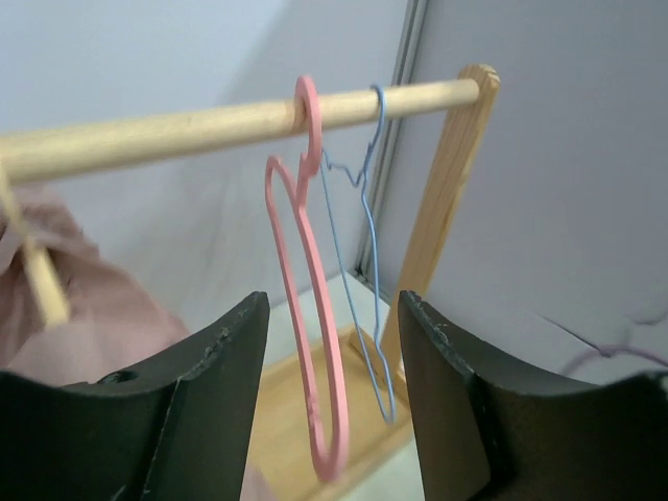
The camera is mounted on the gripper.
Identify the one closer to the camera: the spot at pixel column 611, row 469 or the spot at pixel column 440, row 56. Should be the spot at pixel column 611, row 469.
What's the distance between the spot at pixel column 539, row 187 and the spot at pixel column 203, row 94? I'd say 55 centimetres.
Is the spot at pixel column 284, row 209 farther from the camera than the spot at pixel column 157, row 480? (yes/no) yes
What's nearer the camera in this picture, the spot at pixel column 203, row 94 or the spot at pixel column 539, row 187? The spot at pixel column 203, row 94 is closest.
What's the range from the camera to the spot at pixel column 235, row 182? I'd say 66 centimetres.
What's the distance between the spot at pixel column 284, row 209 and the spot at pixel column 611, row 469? About 75 centimetres.
